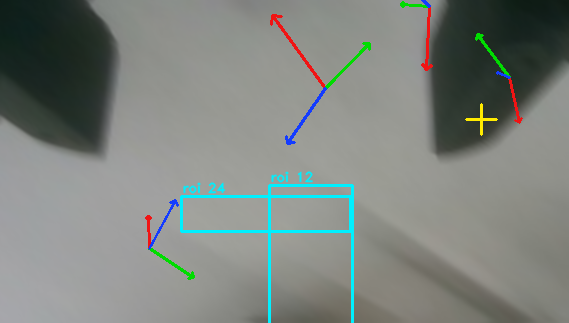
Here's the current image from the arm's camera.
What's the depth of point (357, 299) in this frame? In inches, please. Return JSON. {"answer_in": 8.9}
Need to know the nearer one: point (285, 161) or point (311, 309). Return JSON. {"answer": "point (285, 161)"}
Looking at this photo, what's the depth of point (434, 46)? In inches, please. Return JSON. {"answer_in": 3.7}
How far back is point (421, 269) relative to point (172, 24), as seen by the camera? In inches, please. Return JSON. {"answer_in": 2.5}
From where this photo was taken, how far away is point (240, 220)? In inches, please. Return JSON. {"answer_in": 7.8}
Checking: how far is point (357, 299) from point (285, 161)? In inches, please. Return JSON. {"answer_in": 3.3}
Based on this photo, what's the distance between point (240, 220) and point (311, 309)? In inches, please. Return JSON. {"answer_in": 2.5}
